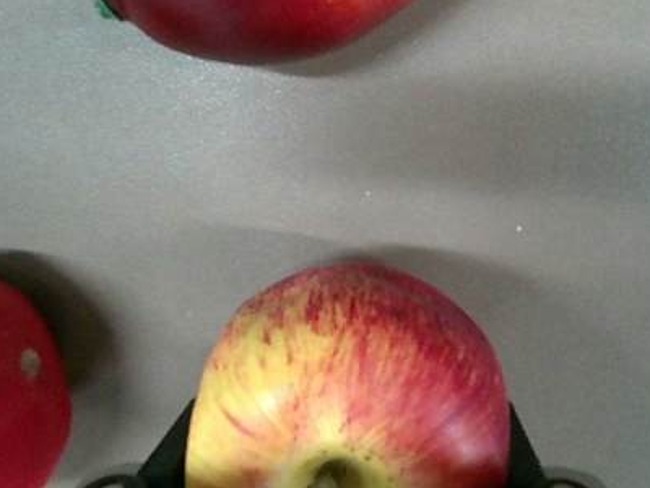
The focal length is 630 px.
Prompt: Which object has the greater depth, the apple near (348, 415) or the spot at pixel (72, 52)?
A. the apple near (348, 415) B. the spot at pixel (72, 52)
Response: B

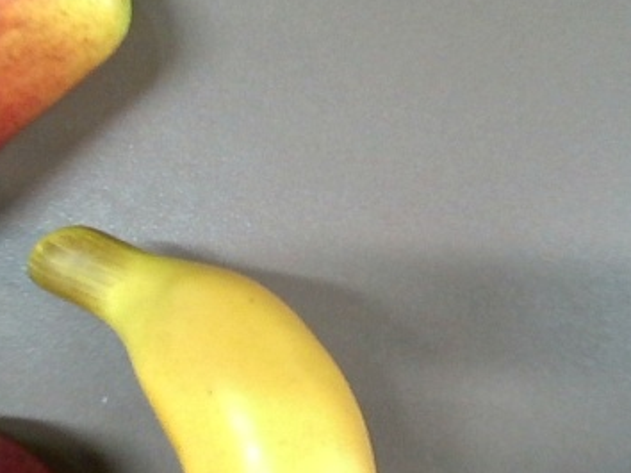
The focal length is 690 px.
Prompt: Which object has the greater depth, the spot at pixel (129, 186) or the banana near (245, 432)?
A. the spot at pixel (129, 186) B. the banana near (245, 432)
Response: A

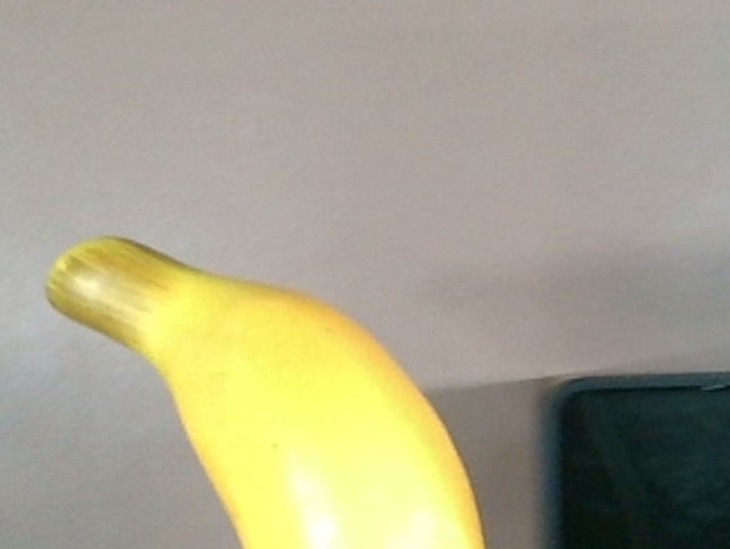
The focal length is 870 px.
Prompt: Which object has the greater depth, the spot at pixel (480, 70) or the banana near (321, 494)?
A. the spot at pixel (480, 70) B. the banana near (321, 494)
Response: A

